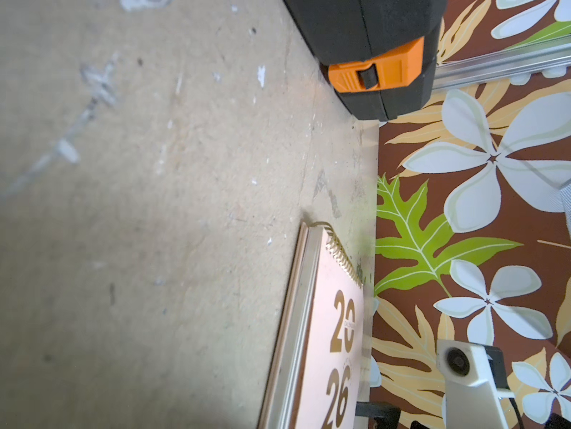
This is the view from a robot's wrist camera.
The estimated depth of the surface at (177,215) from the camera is 63 mm.
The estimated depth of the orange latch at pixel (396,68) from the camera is 150 mm.
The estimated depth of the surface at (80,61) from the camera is 42 mm.
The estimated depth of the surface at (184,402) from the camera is 66 mm.
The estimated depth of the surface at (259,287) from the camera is 101 mm.
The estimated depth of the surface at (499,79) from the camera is 463 mm.
